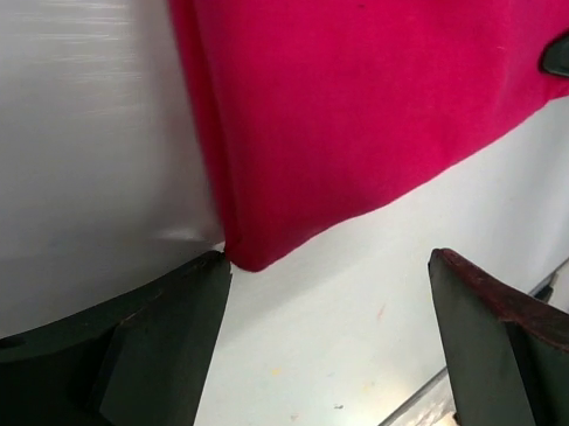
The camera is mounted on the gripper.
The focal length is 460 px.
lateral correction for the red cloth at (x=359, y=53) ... right
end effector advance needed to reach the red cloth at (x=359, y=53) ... 3 centimetres
